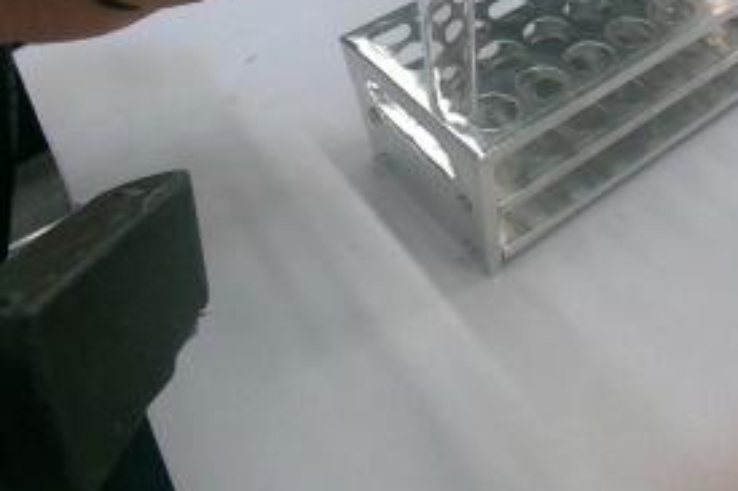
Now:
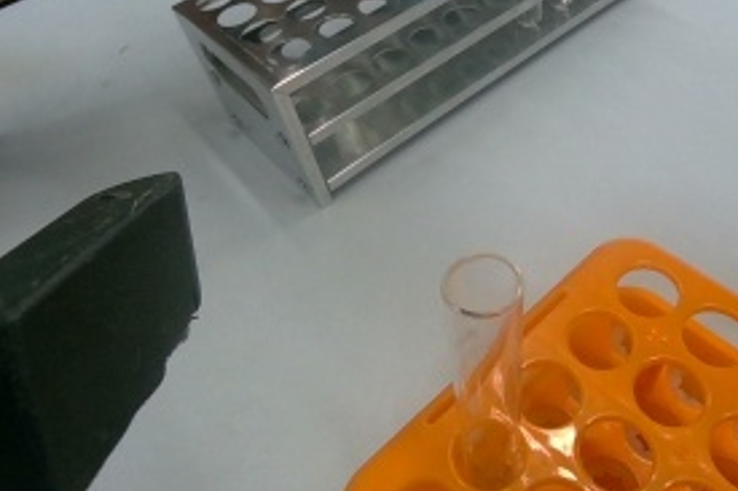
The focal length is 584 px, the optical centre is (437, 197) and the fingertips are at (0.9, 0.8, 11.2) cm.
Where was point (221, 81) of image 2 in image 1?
[384, 121]
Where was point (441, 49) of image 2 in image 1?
[639, 112]
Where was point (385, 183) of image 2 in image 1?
[562, 255]
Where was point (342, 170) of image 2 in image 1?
[520, 237]
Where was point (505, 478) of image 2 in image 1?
out of view
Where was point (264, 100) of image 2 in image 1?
[455, 161]
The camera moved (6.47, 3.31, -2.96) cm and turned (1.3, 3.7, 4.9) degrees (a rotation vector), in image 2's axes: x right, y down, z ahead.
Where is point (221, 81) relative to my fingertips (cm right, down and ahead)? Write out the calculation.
Same point in image 1: (384, 121)
Lens distortion: small
Without the rotation = (384, 121) rotated by (-1.3, -3.7, -4.9) degrees = (340, 140)
Parallax in x = 340 - 221 = 119 px
Pixels from centre = 340 - 437 = -97 px
Depth = (focal length * move right - pixels from centre * move ahead) / parallax = (584 * 6.47 - (-97) * (-2.96)) / 119 = (3778.48 - 287.12) / 119 = 3491.36 / 119 = 29.3 cm
Right of the camera = (x - centre x) * depth / focal length = (221 - 437) * 29.3 / 584 = -10.8 cm
Down from the camera = (y - centre y) * depth / focal length = (81 - 197) * 29.3 / 584 = -5.8 cm
Offset = (right, down, depth) - fingertips = (-10.8, -5.8, 29.3) - (0.9, 0.8, 11.2) = (-11.7, -6.6, 18.1) cm
If I closed now, would that point be between the fingertips? no
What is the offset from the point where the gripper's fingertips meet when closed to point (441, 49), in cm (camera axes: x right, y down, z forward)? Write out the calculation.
Same point in image 1: (639, 112)
Lens distortion: small
Without the rotation = (639, 112) rotated by (-1.3, -3.7, -4.9) degrees = (590, 112)
Parallax in x = 590 - 441 = 149 px
Pixels from centre = 590 - 437 = 153 px
Depth = (focal length * move right - pixels from centre * move ahead) / parallax = (584 * 6.47 - 153 * (-2.96)) / 149 = (3778.48 - (-452.88)) / 149 = 4231.36 / 149 = 28.4 cm
Right of the camera = (x - centre x) * depth / focal length = (441 - 437) * 28.4 / 584 = 0.2 cm
Down from the camera = (y - centre y) * depth / focal length = (49 - 197) * 28.4 / 584 = -7.2 cm
Offset = (right, down, depth) - fingertips = (0.2, -7.2, 28.4) - (0.9, 0.8, 11.2) = (-0.7, -8.0, 17.2) cm
If I closed now, would that point be between the fingertips? no
